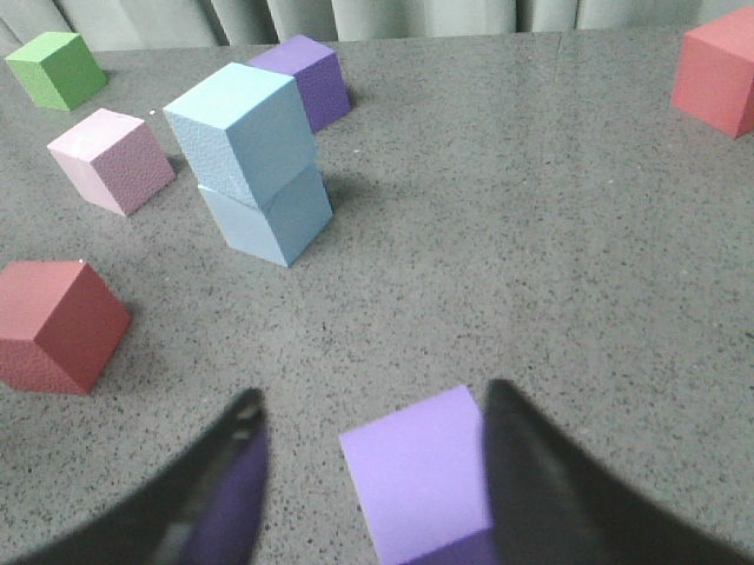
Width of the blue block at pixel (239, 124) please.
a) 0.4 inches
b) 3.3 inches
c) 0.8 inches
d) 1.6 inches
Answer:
b
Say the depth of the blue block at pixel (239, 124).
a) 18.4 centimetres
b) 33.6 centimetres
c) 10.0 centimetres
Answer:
b
